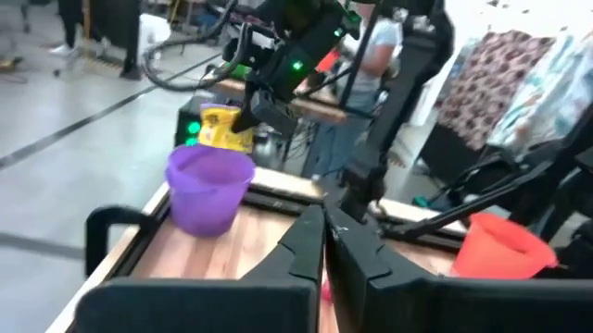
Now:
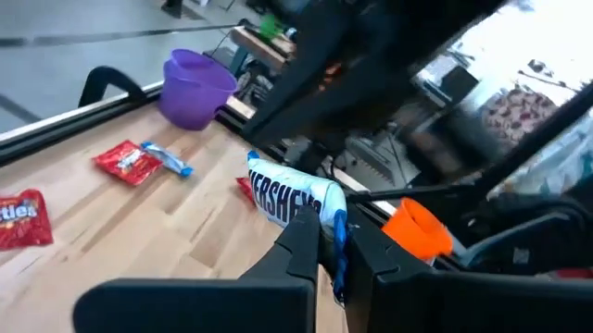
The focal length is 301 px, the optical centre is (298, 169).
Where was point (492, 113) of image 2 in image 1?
[474, 64]
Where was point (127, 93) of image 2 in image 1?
[136, 226]
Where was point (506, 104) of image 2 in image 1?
[485, 49]
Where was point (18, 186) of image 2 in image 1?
out of view
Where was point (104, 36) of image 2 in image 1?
[75, 127]
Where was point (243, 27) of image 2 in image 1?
[212, 73]
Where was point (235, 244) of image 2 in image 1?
out of view
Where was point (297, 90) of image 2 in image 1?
moved
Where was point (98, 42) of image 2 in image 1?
[72, 135]
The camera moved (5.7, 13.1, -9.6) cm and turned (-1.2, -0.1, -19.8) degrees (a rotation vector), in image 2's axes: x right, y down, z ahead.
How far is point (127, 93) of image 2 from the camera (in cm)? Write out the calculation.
Match in image 1: (136, 226)
Lens distortion: small
With the camera's turn undone = (136, 226) rotated by (1.2, 0.1, 19.8) degrees = (128, 162)
Parallax in y = 162 − 93 = 69 px
Pixels from centre = 162 − 169 = -7 px
Depth = (focal length × move down − pixels from centre × move ahead) ÷ parallax = (301 × 13.1 − (-7) × (-9.6)) ÷ 69 = (3943.1 − 67.2) ÷ 69 = 3875.9 ÷ 69 = 56.2 cm
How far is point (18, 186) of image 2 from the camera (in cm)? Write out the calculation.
Match in image 1: out of view, so can't triangulate
Estimated depth ≈ 34.0 cm
